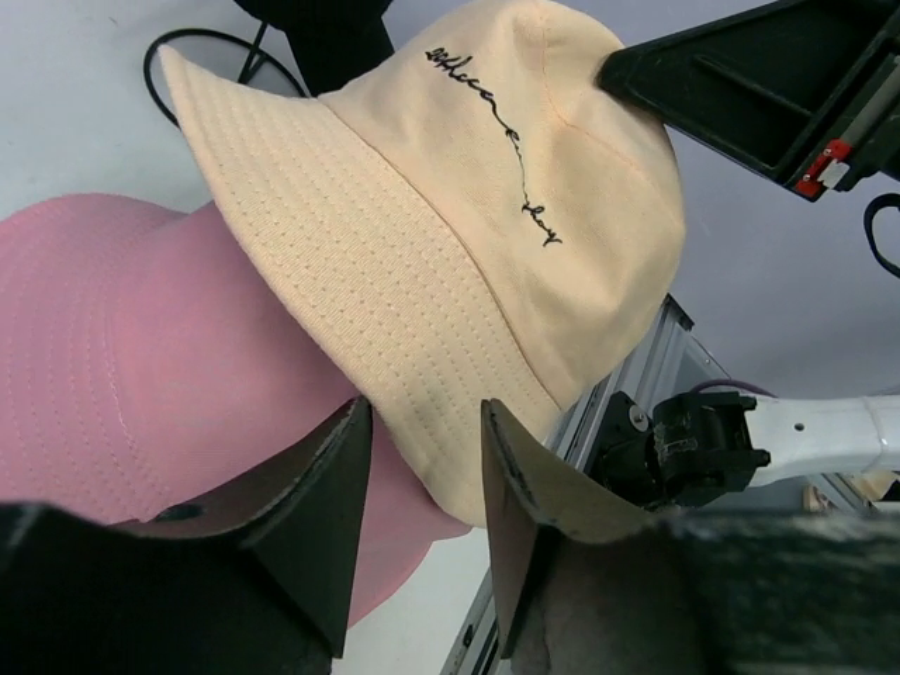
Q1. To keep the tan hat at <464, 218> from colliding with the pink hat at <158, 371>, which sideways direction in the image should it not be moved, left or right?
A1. left

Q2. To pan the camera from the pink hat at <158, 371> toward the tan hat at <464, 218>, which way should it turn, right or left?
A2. right

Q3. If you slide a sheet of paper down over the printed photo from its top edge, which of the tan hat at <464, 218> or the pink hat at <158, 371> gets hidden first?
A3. the tan hat

